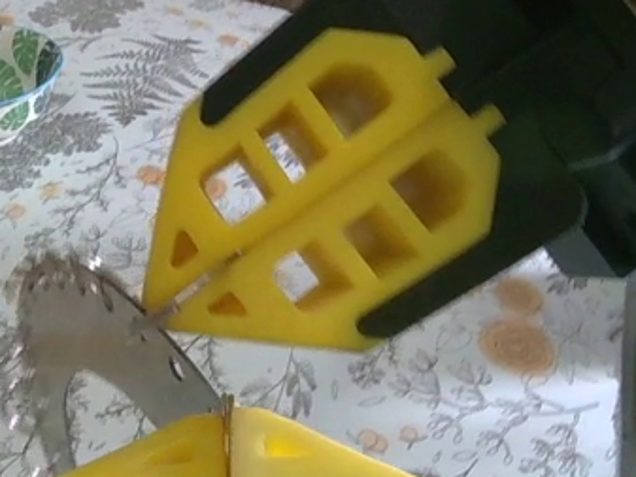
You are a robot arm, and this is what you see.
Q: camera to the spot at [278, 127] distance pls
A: 4.7 inches.
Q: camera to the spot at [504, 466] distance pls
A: 13.9 inches.
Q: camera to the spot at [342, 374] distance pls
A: 14.9 inches.
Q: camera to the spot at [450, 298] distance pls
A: 4.6 inches.
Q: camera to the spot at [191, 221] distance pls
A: 4.7 inches.
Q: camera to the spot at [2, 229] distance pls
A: 16.6 inches.
